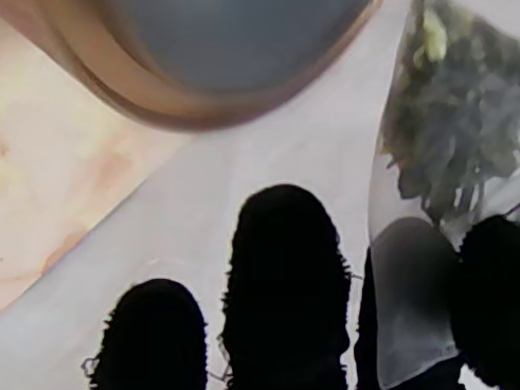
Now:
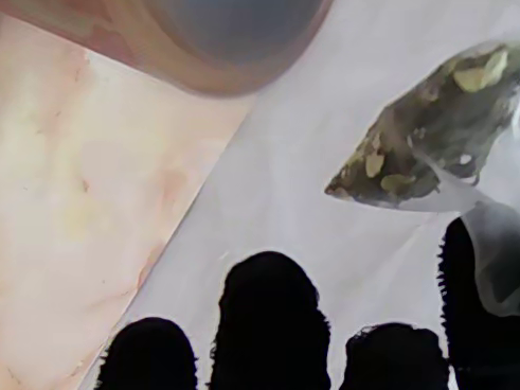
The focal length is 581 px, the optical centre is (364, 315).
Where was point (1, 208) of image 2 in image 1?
out of view
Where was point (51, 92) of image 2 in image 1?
out of view
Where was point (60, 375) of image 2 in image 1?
out of view
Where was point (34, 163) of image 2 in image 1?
out of view
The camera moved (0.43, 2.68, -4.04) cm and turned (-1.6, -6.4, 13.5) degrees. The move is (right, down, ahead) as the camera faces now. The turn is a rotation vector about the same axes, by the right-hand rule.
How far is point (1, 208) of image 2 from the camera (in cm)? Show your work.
Match in image 1: out of view, so can't triangulate
Depth by eye ≈ 30.3 cm
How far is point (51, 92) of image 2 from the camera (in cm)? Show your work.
Match in image 1: out of view, so can't triangulate
Depth by eye ≈ 30.0 cm
